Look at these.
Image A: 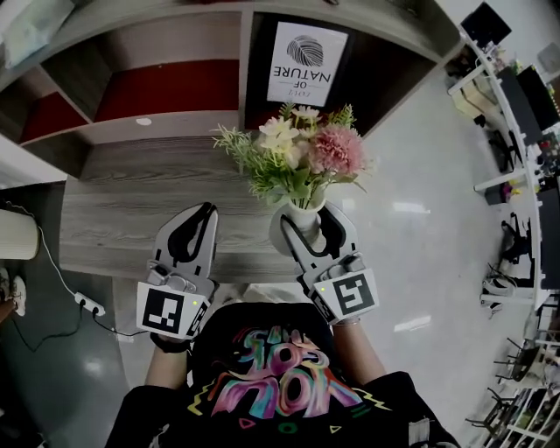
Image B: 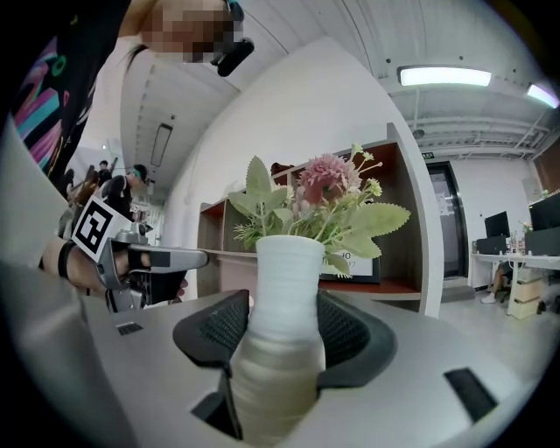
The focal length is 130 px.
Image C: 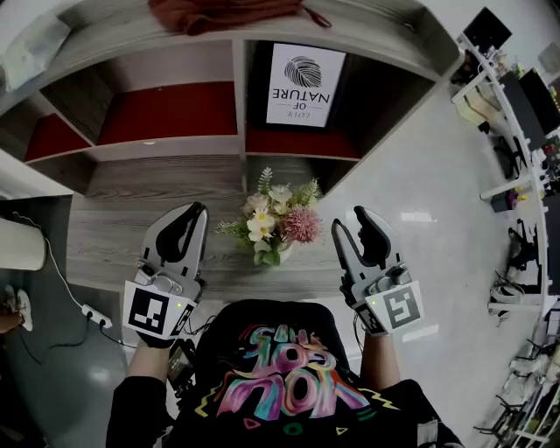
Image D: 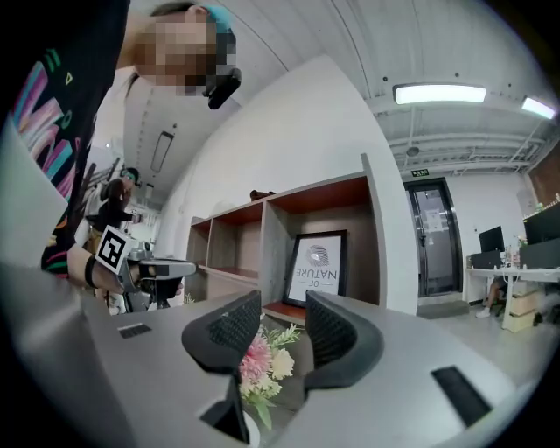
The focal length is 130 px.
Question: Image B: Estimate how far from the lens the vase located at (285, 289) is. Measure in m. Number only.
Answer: 0.090

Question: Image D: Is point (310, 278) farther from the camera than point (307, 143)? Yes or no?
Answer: no

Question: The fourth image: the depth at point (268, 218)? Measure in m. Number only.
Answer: 0.349

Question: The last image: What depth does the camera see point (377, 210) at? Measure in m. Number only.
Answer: 0.198

